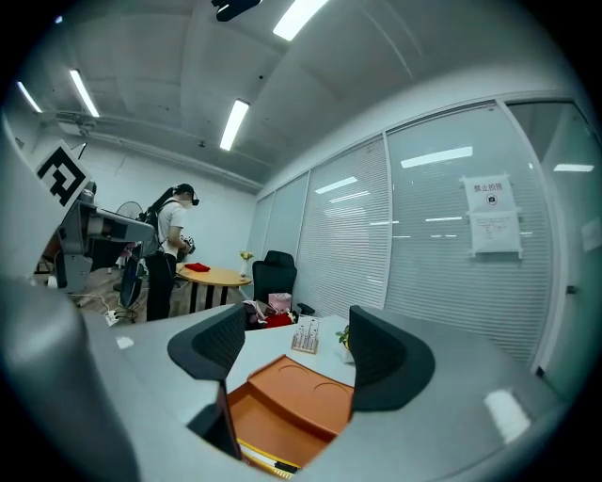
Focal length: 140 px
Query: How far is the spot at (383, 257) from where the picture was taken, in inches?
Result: 35.8
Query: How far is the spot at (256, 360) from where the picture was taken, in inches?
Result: 14.5
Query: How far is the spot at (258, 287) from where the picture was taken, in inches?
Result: 54.6
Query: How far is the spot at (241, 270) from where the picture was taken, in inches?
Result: 68.1
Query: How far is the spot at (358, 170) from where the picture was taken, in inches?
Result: 48.0
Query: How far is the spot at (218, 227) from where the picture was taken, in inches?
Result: 121.3
